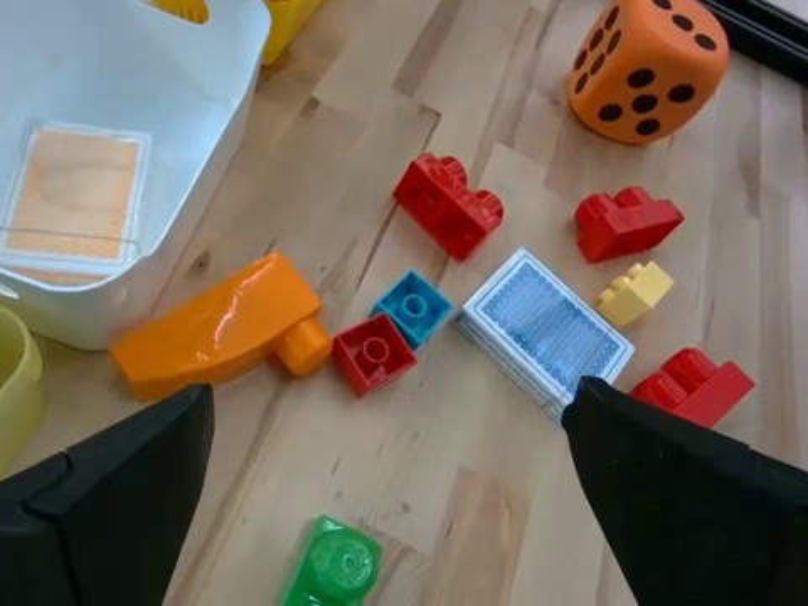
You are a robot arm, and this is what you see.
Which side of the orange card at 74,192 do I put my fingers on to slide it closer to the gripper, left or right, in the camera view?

left

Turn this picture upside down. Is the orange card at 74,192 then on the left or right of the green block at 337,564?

right

